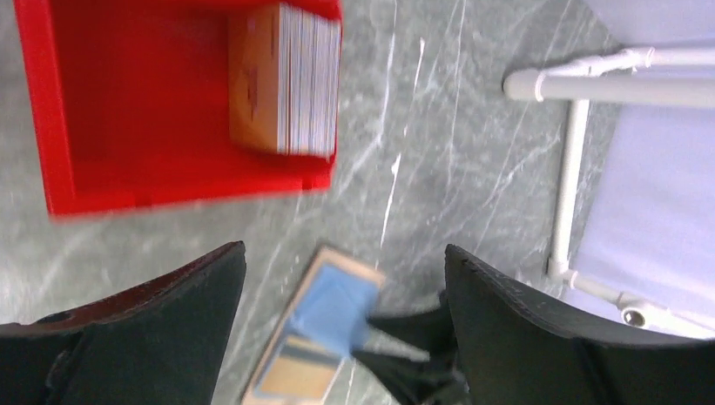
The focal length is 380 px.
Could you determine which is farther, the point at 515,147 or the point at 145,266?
the point at 515,147

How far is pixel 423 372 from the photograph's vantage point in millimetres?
325

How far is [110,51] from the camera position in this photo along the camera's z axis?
0.709 ft

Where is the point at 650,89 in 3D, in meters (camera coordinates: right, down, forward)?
(0.280, -0.108, 0.356)

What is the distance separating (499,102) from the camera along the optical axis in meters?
0.475

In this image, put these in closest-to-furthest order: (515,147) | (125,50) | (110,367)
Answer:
(110,367), (125,50), (515,147)

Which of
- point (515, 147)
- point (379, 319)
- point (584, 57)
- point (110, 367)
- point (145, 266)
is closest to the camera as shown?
point (110, 367)

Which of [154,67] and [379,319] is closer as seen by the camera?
[154,67]

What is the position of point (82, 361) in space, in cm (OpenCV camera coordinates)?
(-4.5, 2.6, 6.1)

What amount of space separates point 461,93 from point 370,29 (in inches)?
5.74

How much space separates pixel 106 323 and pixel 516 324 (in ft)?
0.271

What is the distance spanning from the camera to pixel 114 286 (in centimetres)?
24.7

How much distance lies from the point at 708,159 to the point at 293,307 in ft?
2.663

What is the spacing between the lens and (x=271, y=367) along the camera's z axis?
13.59 inches

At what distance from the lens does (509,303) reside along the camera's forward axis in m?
0.087

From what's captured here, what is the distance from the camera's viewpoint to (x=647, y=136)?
2.509ft

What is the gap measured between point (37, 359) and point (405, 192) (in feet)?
1.198

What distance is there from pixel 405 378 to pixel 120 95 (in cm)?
32.3

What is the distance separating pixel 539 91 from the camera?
17.08 inches

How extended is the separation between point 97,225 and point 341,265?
0.679 feet

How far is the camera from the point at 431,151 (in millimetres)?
415

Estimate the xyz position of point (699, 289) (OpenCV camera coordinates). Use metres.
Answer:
(0.634, 0.161, 0.685)

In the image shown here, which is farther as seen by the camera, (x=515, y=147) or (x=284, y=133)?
(x=515, y=147)
